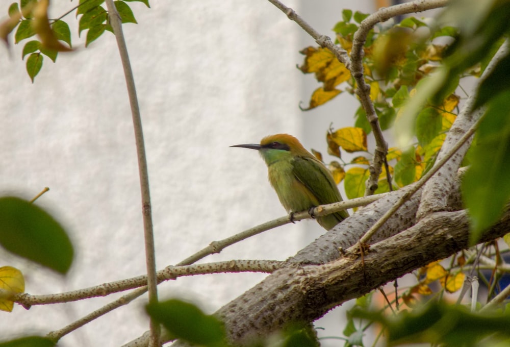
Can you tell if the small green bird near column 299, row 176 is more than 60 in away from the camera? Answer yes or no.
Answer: No.
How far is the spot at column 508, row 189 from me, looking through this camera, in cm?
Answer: 31.4 cm.
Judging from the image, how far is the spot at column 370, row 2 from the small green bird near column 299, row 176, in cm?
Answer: 26.5 cm.
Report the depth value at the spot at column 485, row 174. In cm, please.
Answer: 31.6 cm.
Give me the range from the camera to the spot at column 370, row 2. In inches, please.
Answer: 38.4 in.
